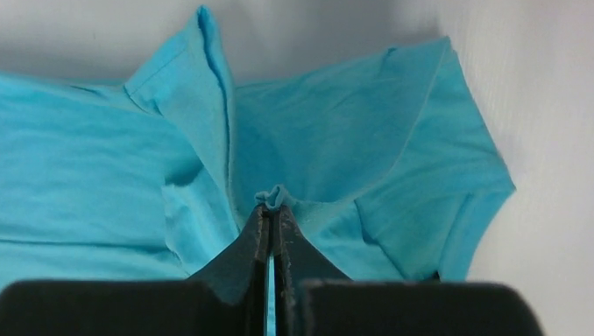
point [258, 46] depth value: 0.26 meters.
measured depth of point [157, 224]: 0.32 meters.
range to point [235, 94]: 0.27 meters.
